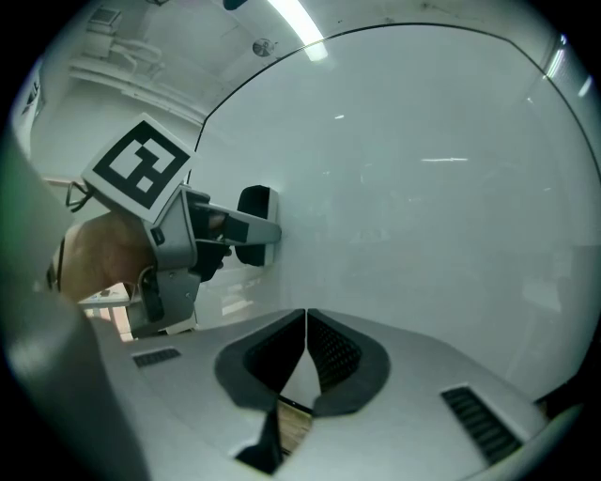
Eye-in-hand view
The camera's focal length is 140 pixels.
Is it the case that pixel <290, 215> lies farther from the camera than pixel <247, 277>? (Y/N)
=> N
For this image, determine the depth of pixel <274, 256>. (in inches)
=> about 7.4 inches
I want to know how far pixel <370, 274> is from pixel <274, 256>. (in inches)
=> about 4.7 inches
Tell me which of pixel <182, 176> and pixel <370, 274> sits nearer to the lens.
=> pixel <182, 176>
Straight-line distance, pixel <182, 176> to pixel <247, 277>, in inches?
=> about 6.9 inches
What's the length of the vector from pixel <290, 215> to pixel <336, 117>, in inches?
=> about 5.9 inches
